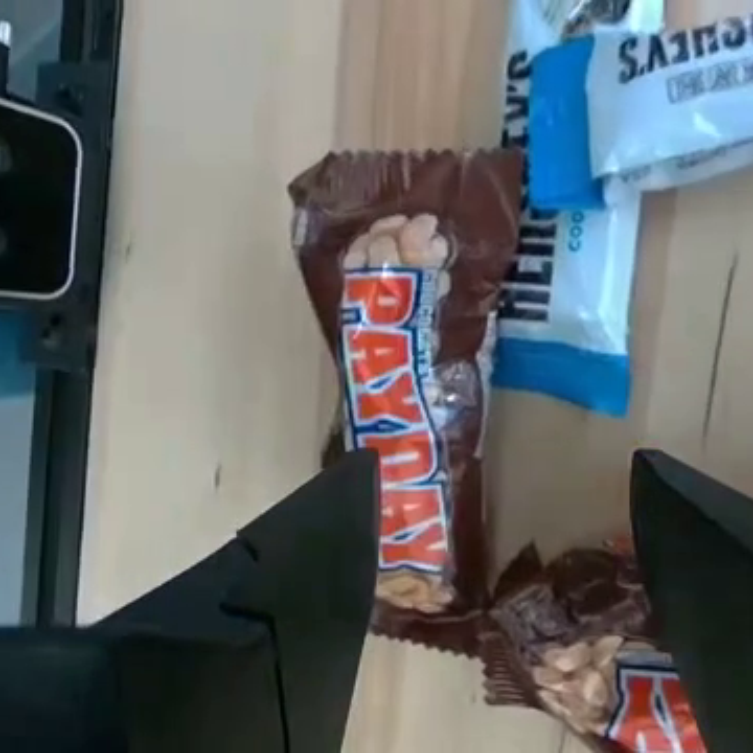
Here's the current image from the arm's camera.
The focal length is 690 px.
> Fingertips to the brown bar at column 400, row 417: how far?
0.026 m.
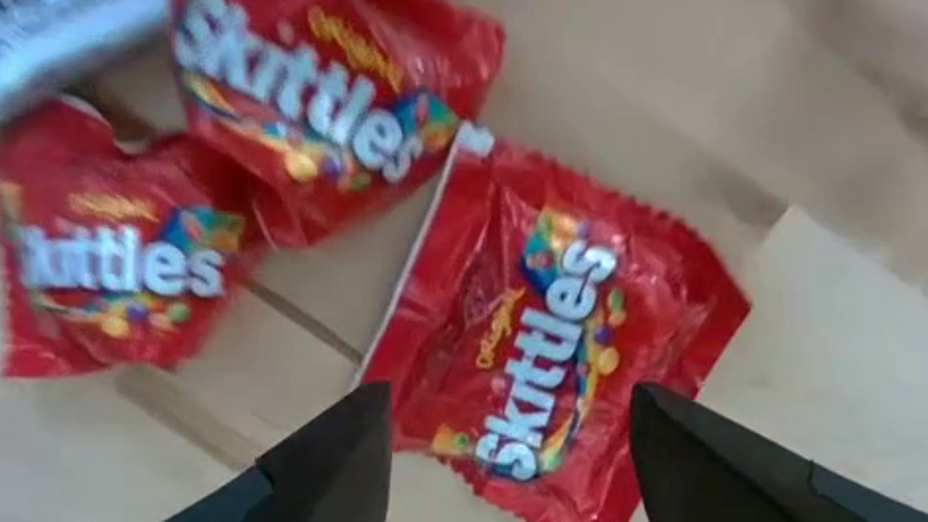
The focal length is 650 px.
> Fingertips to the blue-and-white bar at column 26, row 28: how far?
0.134 m.
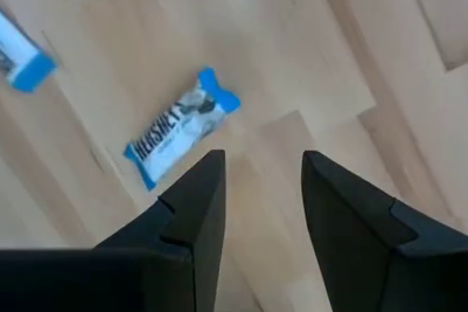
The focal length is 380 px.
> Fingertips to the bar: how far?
0.140 m.
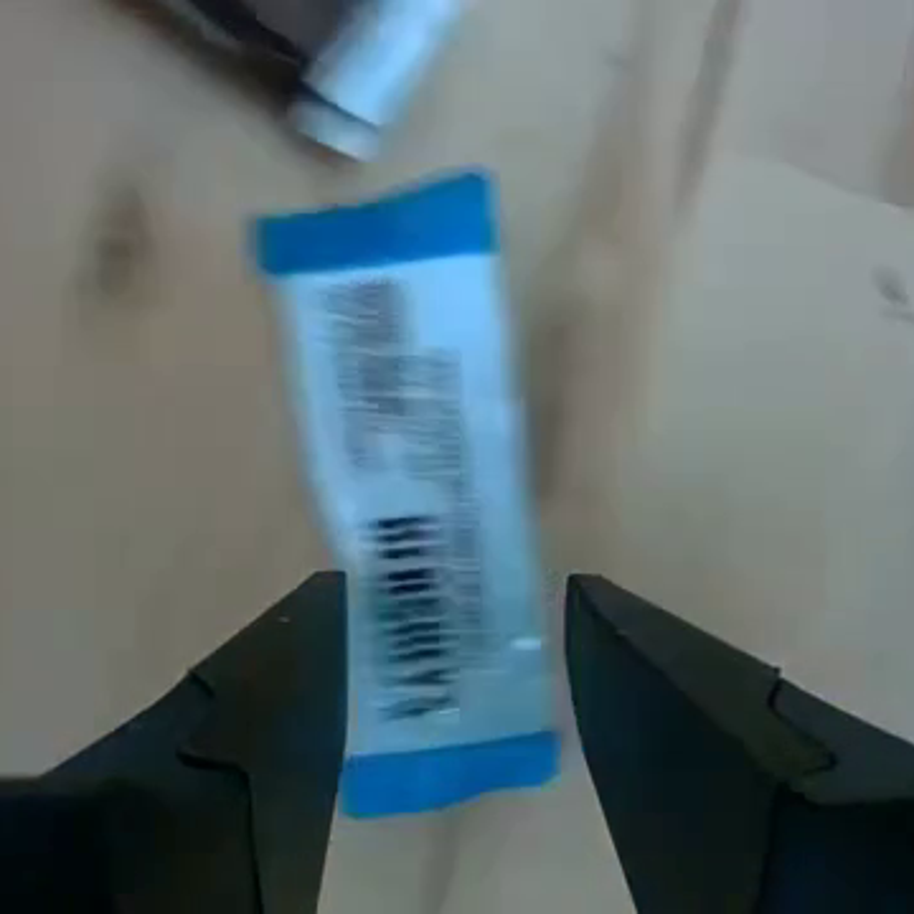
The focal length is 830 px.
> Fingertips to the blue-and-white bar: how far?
0.019 m.
